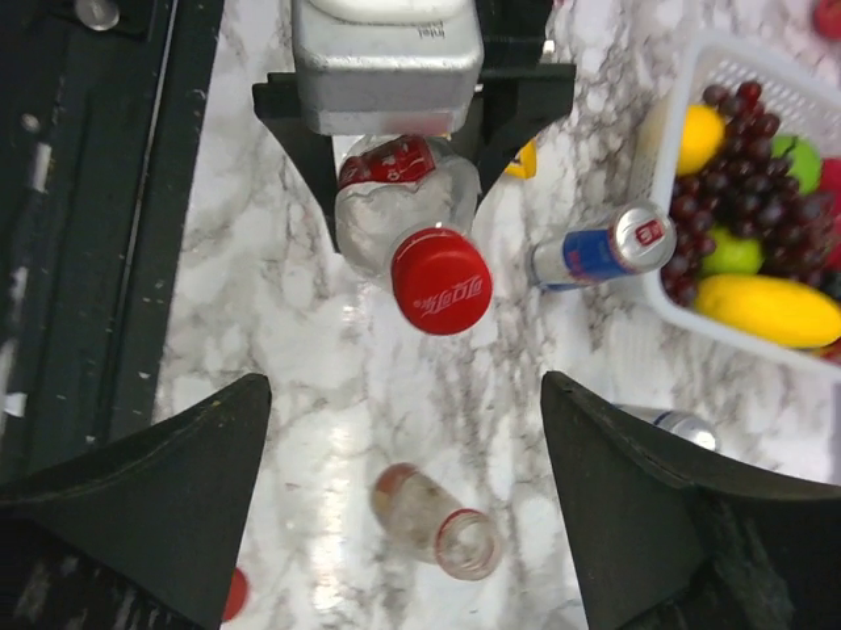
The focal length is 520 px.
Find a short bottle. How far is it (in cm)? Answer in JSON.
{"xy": [448, 534], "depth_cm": 30.5}
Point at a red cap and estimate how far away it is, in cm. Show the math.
Location: (442, 285)
Edge pixels: (416, 232), (464, 328)
Apparent span = √((464 - 416)² + (328 - 232)²) = 107 px
Physical span ≈ 3.3 cm
Depth = focal length × physical span / apparent span = 520 × 3.3 / 107 = 16.0 cm
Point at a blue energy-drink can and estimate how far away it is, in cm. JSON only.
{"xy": [635, 242], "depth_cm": 36.7}
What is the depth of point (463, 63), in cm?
11.2
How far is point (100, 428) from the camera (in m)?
0.38
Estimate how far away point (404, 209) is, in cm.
19.8
